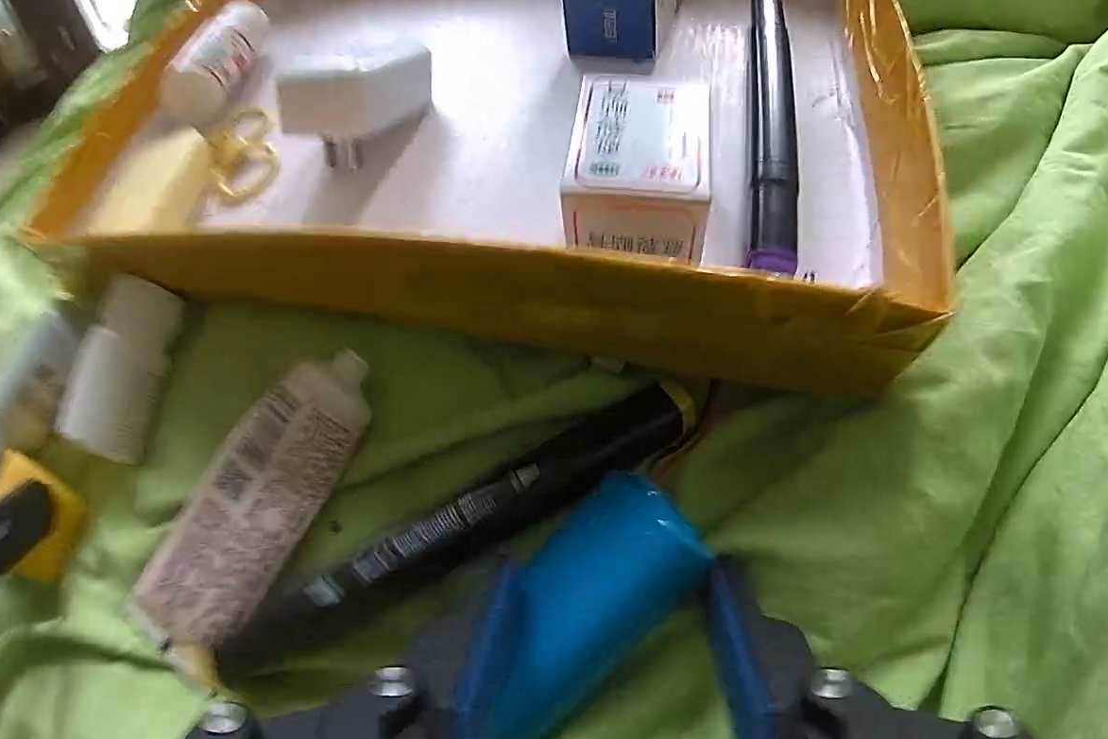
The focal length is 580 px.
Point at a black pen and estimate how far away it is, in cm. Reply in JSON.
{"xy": [469, 516], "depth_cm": 12.8}
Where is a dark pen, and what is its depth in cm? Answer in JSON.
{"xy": [773, 120], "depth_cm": 15.4}
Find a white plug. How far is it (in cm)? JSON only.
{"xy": [356, 95], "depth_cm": 14.2}
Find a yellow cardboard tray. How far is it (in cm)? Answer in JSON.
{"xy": [507, 299], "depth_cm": 12.5}
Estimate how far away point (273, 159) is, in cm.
17.5
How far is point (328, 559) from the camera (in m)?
0.134
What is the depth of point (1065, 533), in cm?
10.9
